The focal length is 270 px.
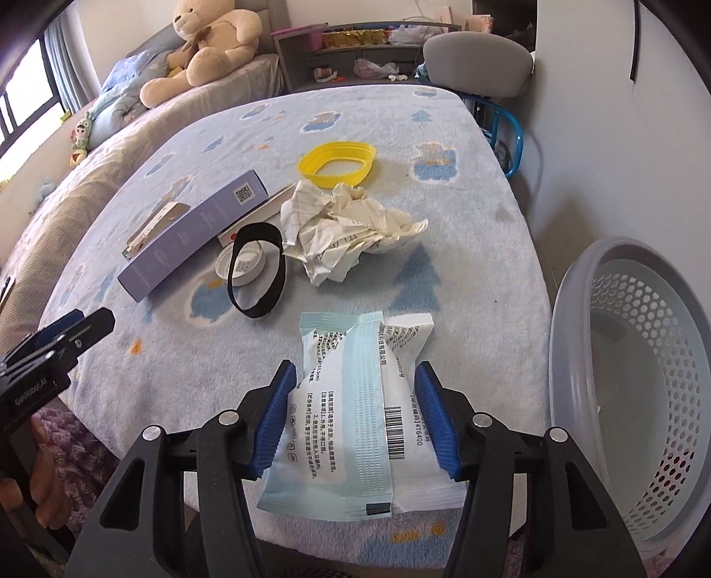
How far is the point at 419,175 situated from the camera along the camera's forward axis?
238mm

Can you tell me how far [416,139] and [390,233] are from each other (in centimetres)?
20.0

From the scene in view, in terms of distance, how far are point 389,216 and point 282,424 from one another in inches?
5.22

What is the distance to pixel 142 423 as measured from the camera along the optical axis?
0.14 m

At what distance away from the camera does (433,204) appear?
0.700 feet

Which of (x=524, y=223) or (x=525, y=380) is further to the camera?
(x=524, y=223)

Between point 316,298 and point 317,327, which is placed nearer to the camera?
point 317,327

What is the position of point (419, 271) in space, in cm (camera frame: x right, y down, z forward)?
(4.2, -1.8, 17.8)

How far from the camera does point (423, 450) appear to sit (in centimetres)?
8.3

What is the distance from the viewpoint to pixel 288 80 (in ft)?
3.06

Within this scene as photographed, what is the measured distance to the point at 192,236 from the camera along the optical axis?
19.0 centimetres

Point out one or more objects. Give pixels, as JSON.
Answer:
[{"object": "black band", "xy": [258, 276]}, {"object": "grey perforated basket", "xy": [640, 378]}, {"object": "yellow ring lid", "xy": [338, 162]}]

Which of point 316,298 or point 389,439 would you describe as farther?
point 316,298

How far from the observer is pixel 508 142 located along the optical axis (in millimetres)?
855

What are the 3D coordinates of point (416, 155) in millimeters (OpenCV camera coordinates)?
(65, -152, 260)

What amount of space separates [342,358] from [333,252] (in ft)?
0.22

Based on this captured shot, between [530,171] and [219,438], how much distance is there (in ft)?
3.30

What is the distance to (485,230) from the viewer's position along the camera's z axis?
19.1 centimetres
